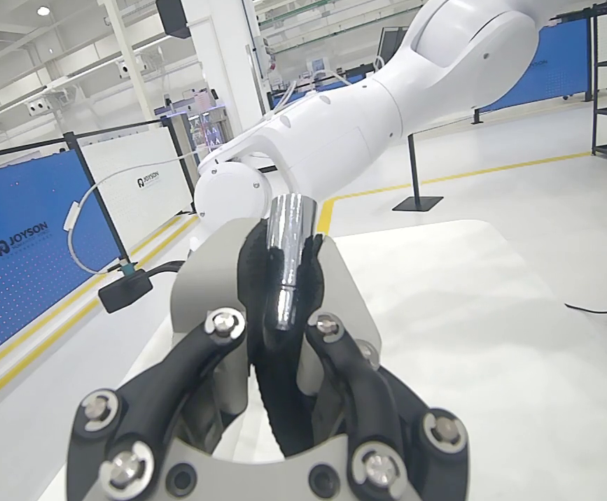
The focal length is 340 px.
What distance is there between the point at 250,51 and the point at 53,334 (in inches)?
161.74

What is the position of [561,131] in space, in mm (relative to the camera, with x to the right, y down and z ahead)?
(2553, -1181, 3505)

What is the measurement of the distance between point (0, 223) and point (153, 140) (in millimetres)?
1922

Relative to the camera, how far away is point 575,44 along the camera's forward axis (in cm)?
429.8

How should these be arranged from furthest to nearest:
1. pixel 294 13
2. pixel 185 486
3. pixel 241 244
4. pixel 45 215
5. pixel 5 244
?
pixel 294 13
pixel 45 215
pixel 5 244
pixel 241 244
pixel 185 486

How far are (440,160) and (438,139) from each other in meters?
1.063

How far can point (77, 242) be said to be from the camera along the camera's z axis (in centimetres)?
232.9

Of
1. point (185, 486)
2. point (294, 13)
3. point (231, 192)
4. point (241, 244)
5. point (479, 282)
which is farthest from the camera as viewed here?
point (294, 13)

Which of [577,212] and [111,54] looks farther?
[111,54]

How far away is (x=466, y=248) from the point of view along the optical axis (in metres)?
0.630

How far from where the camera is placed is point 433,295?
0.528 metres

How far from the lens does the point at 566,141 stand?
3166 millimetres

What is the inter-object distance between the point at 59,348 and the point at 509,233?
105.73 inches

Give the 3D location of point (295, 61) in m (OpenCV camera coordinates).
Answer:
(-0.136, -3.273, 5.734)

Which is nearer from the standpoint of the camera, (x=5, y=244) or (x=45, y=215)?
(x=5, y=244)

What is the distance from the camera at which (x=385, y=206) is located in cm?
278.8

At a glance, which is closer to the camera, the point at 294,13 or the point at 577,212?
the point at 577,212

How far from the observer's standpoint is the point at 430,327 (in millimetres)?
465

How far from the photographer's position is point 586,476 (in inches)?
10.61

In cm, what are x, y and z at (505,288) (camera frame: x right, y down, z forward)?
(28.5, 5.4, 50.7)

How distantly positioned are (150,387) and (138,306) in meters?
2.315

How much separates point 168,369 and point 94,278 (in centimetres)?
304.9

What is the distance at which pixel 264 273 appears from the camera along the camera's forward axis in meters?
0.121
